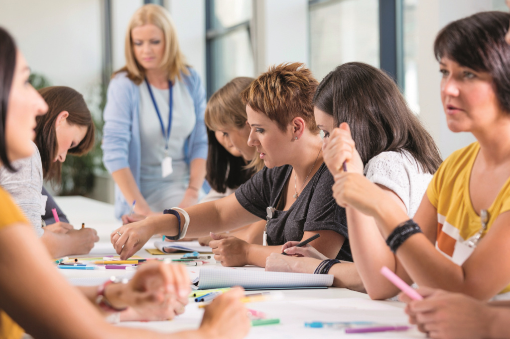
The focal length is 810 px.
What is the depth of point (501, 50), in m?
1.416
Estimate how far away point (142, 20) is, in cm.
327.7
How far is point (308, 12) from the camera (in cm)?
417.4
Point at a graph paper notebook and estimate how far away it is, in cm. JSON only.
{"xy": [259, 279], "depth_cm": 162.3}
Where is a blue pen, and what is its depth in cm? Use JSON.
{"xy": [336, 324], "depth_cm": 136.3}
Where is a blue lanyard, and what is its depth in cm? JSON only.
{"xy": [160, 115], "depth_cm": 332.3}
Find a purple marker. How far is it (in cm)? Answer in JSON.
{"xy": [377, 329], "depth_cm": 132.9}
